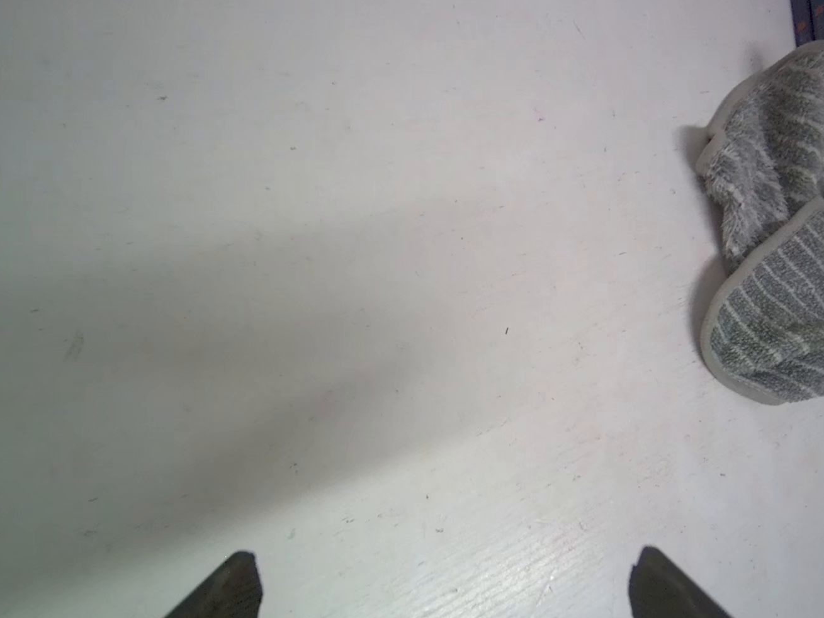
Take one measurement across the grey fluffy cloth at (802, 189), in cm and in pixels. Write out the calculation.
True span: about 21.2 cm
Edges: (799, 48), (808, 398)
Span in the image = sqrt((808 - 799)^2 + (398 - 48)^2) = 350 px
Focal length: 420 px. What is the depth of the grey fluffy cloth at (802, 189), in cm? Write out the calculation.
Distance from the camera = focal length * true span / span in the image = 420 * 21.2 / 350 = 25.4 cm
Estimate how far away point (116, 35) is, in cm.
15.6
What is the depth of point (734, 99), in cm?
28.1
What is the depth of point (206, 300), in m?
0.16
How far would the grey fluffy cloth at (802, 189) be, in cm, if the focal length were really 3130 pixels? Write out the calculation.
Distance from the camera = focal length * true span / span in the image = 3130 * 21.2 / 350 = 189.6 cm
